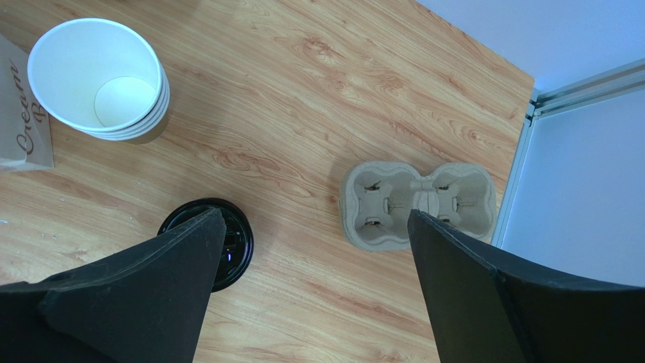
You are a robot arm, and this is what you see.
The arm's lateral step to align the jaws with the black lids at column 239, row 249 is 77 millimeters to the left.
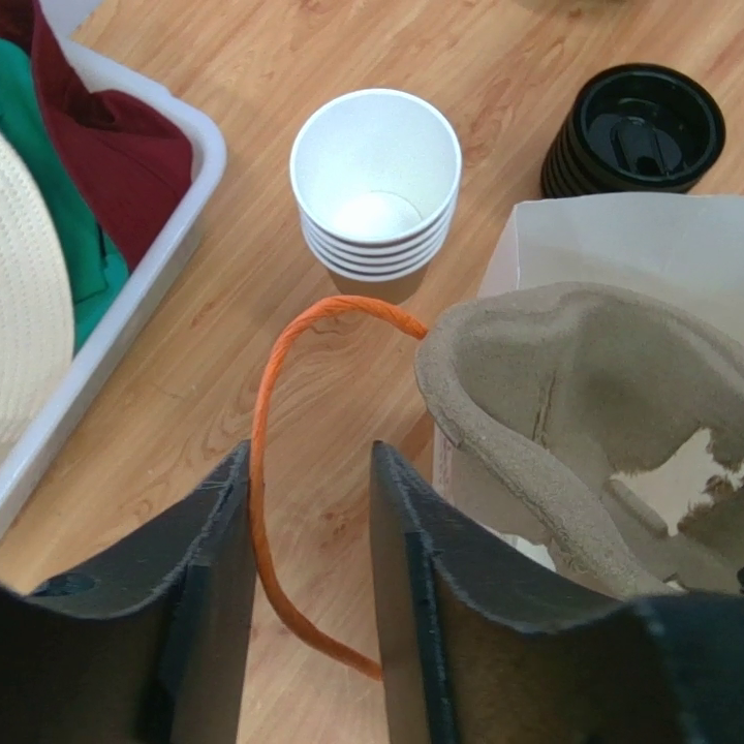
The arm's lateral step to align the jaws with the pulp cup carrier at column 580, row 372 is 73 millimeters to the right.
